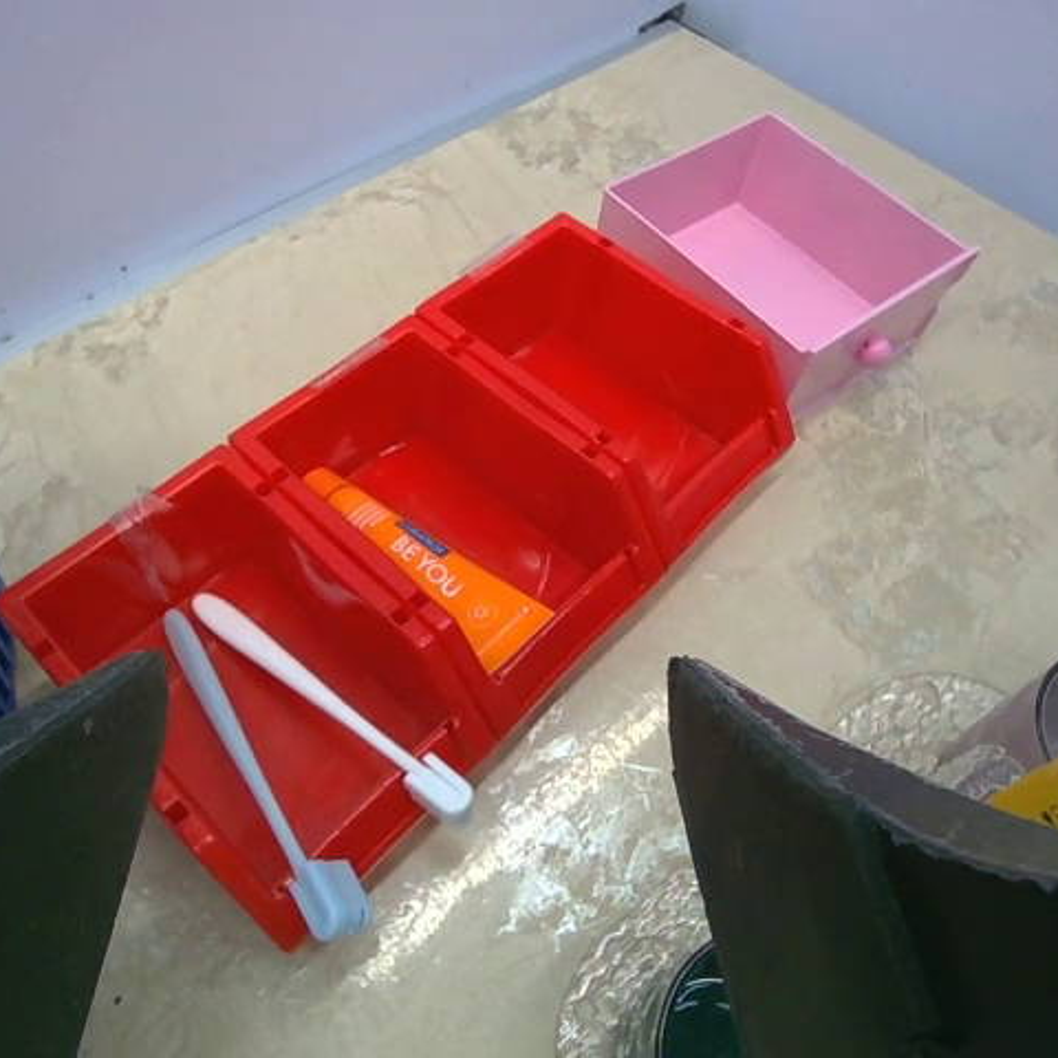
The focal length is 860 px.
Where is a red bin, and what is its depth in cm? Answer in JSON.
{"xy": [624, 329], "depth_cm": 49.9}
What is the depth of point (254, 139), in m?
0.585
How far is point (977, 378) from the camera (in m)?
0.544
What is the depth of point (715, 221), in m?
0.608
